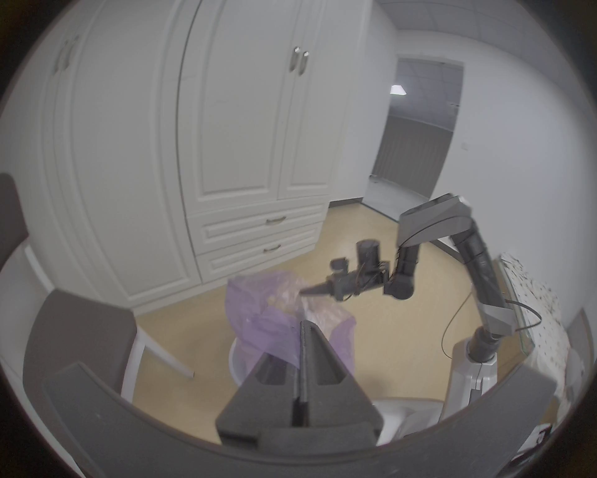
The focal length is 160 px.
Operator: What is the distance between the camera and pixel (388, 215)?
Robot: 230.1 cm.
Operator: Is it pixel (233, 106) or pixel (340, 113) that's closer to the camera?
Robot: Pixel (233, 106).
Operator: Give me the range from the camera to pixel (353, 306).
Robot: 84.0 cm.
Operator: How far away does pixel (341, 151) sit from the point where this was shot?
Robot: 82.8 cm.
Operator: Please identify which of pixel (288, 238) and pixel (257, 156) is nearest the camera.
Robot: Pixel (257, 156).
